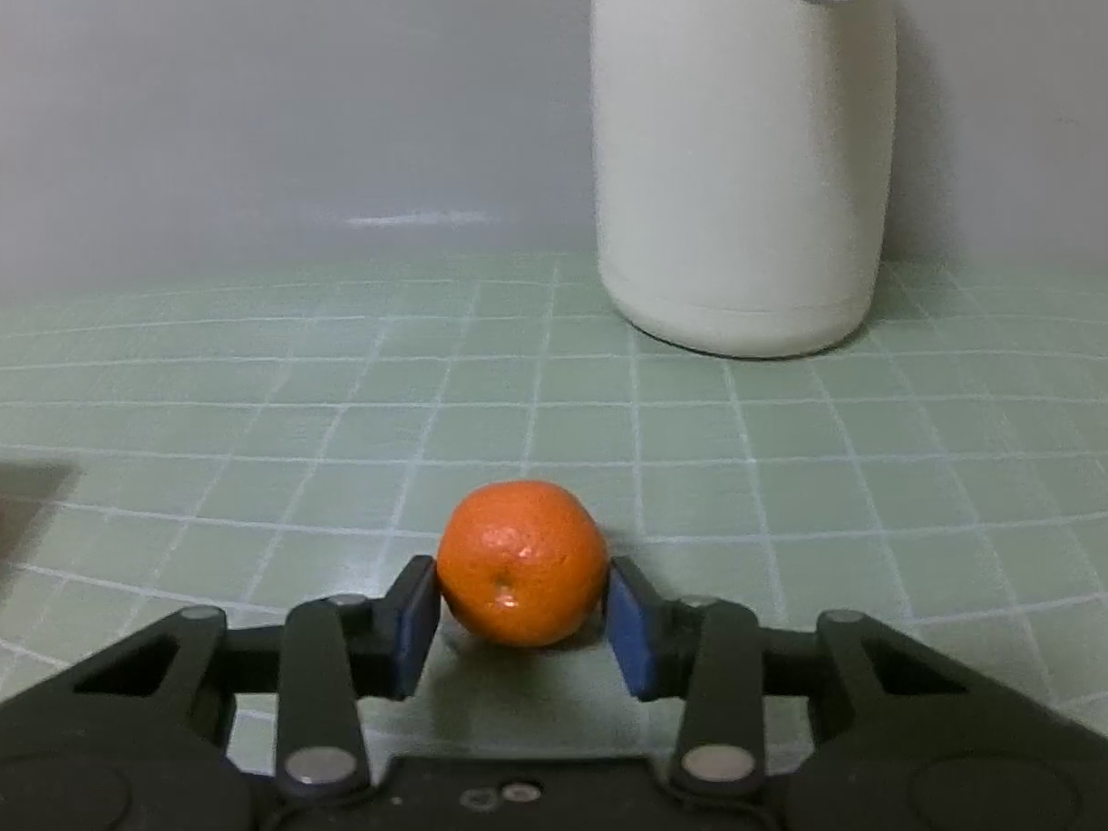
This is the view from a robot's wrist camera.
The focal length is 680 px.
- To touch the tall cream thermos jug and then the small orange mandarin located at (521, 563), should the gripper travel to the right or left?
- Left.
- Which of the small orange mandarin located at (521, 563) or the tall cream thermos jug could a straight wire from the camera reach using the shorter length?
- The small orange mandarin.
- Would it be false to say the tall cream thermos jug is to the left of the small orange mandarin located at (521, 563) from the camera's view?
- Yes.
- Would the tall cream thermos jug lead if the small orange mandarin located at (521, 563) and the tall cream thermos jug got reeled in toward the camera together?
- No.
